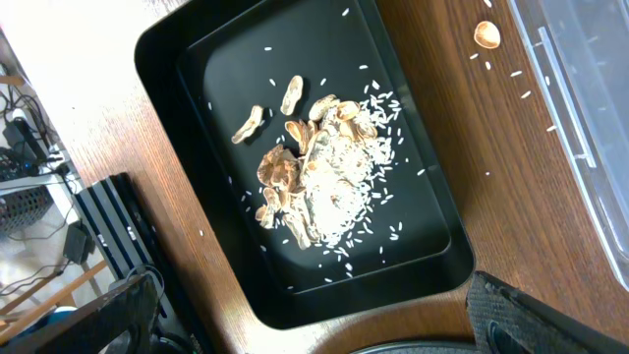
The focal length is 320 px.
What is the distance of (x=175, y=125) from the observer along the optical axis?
0.266m

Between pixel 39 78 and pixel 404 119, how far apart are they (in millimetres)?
367

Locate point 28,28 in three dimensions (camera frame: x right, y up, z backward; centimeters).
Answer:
(-28.6, 15.0, -31.6)

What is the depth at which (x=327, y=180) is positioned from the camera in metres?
0.265

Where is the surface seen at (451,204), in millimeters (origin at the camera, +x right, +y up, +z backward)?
(101, -19, -237)

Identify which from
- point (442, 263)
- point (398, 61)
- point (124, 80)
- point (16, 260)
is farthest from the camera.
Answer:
point (16, 260)

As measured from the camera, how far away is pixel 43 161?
1.356m

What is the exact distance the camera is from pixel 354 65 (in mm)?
250

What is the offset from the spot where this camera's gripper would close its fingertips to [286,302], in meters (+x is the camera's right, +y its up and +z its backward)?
(-0.026, -0.084, -0.207)

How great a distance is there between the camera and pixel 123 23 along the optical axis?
290mm

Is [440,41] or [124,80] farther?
[124,80]

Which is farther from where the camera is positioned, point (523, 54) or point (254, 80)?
point (254, 80)

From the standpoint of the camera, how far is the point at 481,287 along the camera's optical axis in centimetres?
8.8

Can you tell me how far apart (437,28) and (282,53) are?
120 mm

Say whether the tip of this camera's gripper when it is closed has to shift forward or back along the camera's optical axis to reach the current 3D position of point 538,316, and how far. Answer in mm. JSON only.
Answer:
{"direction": "back", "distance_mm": 28}

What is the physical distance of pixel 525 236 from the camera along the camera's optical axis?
25.0 centimetres

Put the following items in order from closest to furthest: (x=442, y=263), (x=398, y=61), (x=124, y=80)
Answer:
1. (x=398, y=61)
2. (x=442, y=263)
3. (x=124, y=80)

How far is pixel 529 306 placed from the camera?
7.1cm

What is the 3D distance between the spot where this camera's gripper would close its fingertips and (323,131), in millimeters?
180

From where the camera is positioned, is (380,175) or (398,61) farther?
(380,175)

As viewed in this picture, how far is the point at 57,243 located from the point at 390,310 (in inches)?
67.48

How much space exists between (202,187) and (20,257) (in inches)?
72.96

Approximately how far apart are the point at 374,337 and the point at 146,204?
0.865ft

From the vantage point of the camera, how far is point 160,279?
1.035 feet

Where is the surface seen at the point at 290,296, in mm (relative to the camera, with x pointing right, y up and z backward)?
(-24, -114, -308)

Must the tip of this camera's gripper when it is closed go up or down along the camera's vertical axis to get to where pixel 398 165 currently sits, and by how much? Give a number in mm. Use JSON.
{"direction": "up", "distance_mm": 44}

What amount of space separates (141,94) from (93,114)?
0.063m
